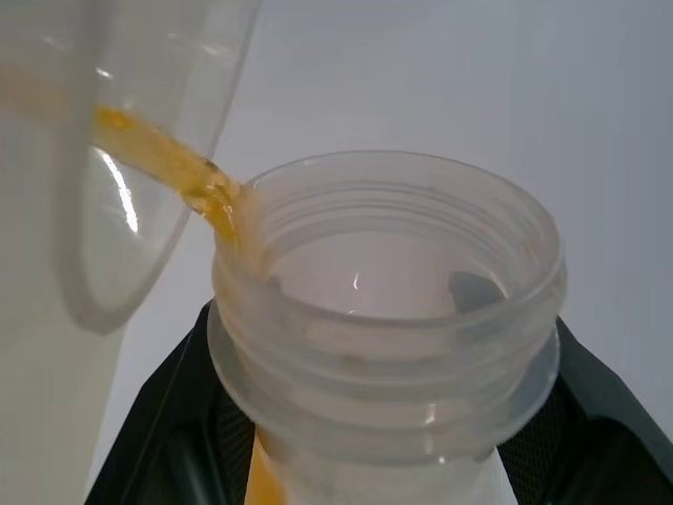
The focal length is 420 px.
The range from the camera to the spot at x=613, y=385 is 2.6 in.
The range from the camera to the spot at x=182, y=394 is 2.5 in.
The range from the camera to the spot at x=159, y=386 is 2.5 in.
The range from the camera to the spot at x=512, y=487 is 2.8 in.
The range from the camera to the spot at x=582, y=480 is 2.5 in.
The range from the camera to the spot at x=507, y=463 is 2.9 in.
